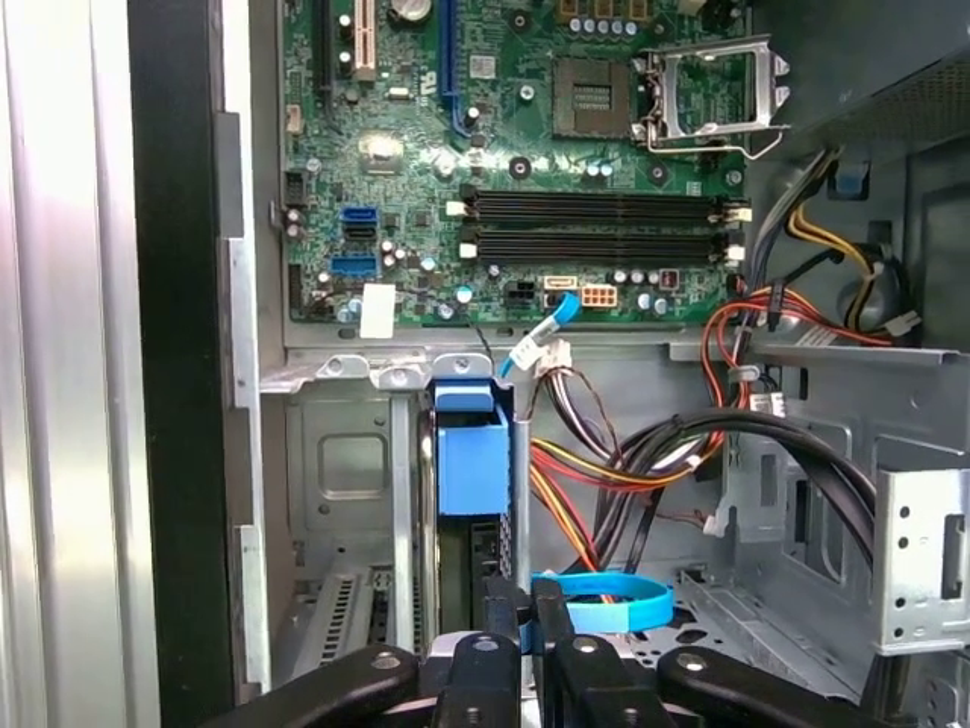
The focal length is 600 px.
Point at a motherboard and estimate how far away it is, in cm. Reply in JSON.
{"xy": [470, 170], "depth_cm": 31.4}
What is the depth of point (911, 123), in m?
0.283
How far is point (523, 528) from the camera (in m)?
0.193
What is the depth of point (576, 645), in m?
0.110
